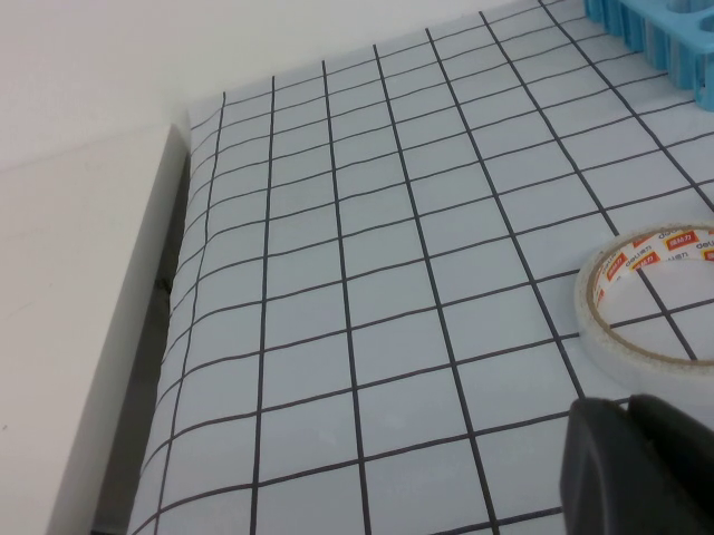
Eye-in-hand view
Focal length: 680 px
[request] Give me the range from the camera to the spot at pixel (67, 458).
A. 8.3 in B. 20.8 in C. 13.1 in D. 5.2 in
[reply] C. 13.1 in
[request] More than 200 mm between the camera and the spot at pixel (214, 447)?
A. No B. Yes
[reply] B. Yes
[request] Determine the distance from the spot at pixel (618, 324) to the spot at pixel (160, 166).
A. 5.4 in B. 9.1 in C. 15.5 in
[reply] C. 15.5 in
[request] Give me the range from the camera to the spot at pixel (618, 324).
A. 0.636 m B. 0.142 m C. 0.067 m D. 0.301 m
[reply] D. 0.301 m
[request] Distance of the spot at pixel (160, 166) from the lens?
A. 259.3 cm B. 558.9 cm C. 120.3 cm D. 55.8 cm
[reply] D. 55.8 cm
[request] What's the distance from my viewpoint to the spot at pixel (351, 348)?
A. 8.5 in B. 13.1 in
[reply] B. 13.1 in
